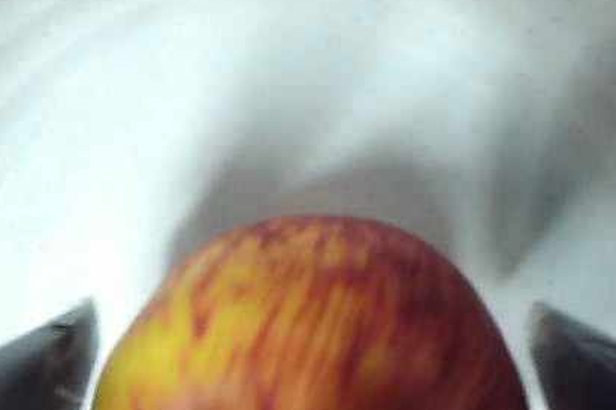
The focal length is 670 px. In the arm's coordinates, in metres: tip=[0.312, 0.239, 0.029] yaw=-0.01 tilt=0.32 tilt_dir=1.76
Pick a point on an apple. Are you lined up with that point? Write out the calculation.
Apple: at (313, 386)
Where the gripper would land: (316, 321)
Offset right in the image ≈ 0.003 m
Offset up in the image ≈ 0.005 m, ignoring height (the point only appears below the landing spot because of the viewpoint)
Image right, in the arm's axes = (cos(yaw), sin(yaw)) = (cos(-0.01), sin(-0.01)) = (1.000, -0.010)
Image up, in the arm's axes = (-sin(yaw), cos(yaw)) = (0.010, 1.000)
Move = offset right × image right + offset up × image up = 0.003 × (1.000, -0.010) + 0.005 × (0.010, 1.000) = (0.003, 0.005) m
Goal = tip + move = (0.312, 0.239) + (0.003, 0.005) = (0.315, 0.244) m
Length of the move = √(0.003² + 0.005²) = 0.006 m
Lined up (within 0.02 m)? 0.006 < 0.02, so yes
